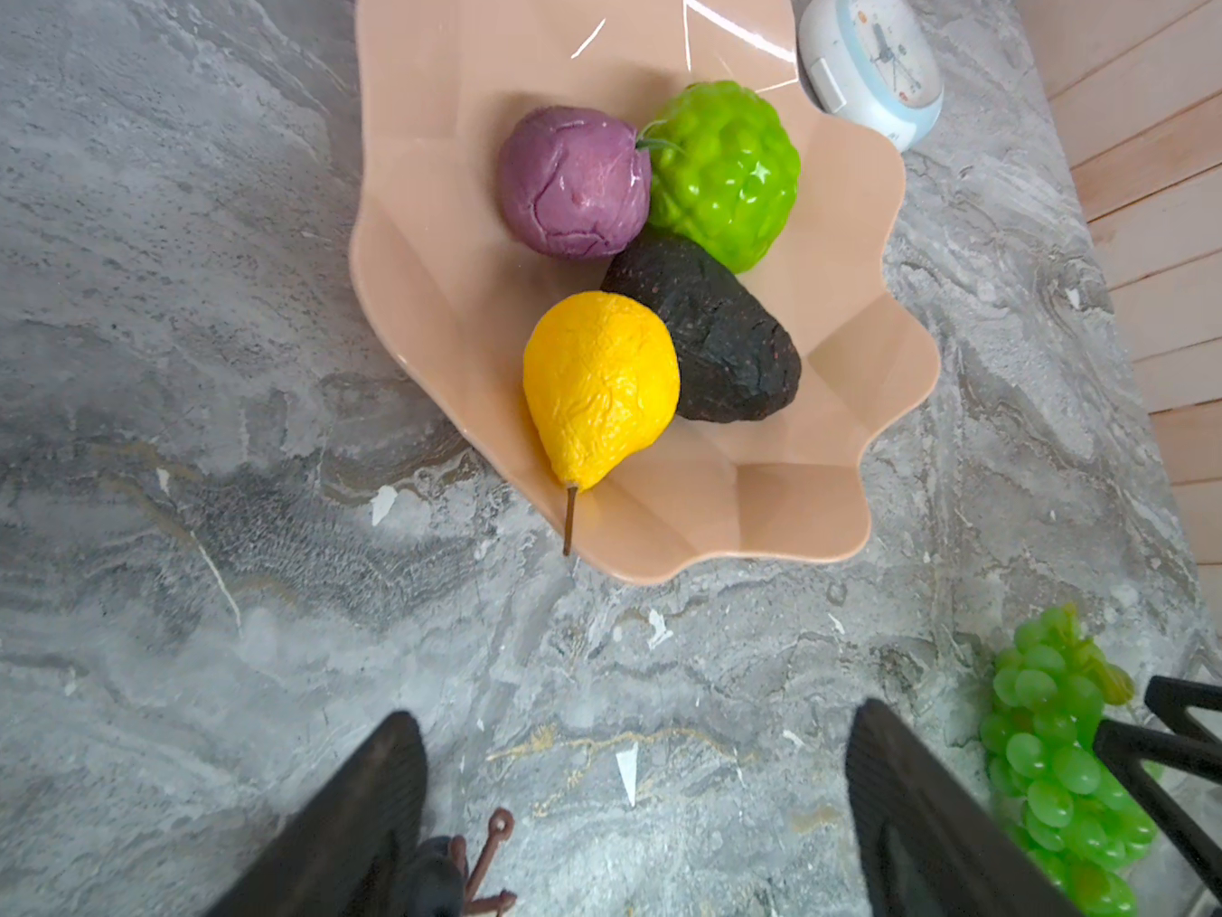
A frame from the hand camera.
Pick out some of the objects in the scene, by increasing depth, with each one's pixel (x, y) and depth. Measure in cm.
- purple round fruit: [573, 183]; 21.1 cm
- green bumpy fruit: [726, 168]; 23.0 cm
- black avocado: [737, 362]; 23.1 cm

